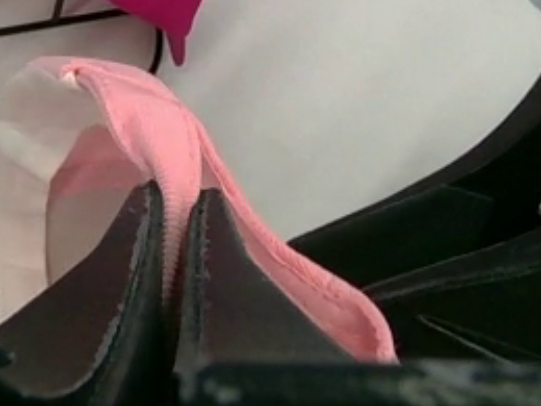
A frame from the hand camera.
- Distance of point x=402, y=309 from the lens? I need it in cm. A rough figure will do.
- Approximately 24 centimetres.
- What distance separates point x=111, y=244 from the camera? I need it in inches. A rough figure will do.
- Approximately 4 inches.
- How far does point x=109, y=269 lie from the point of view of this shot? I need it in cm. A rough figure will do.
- Approximately 10 centimetres.
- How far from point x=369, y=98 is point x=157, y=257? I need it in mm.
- Approximately 515 millimetres.
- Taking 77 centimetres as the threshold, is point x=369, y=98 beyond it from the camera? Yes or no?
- No.
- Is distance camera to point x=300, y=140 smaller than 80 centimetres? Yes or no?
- Yes.
